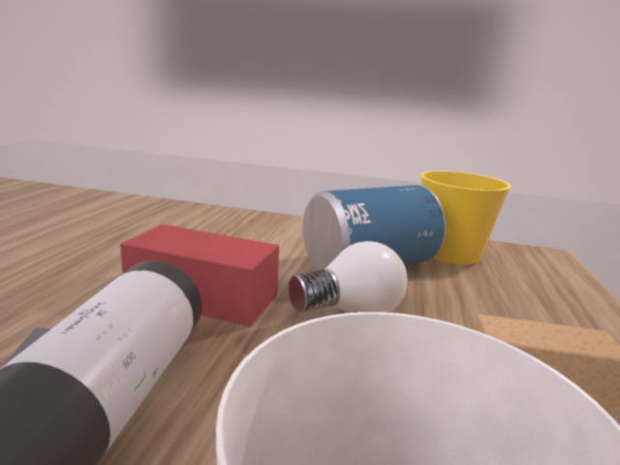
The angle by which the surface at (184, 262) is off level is 89°.
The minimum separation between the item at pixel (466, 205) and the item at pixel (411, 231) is 0.3 inches.
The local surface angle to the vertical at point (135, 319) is 56°.
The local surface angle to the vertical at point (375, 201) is 61°.
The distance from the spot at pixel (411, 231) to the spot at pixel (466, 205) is 2.7 inches.
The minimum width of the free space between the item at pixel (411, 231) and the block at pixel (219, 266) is 1.9 inches.
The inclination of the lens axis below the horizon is 19°.
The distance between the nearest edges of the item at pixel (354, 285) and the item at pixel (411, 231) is 0.3 inches.
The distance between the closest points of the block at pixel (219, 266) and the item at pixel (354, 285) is 0.8 inches.
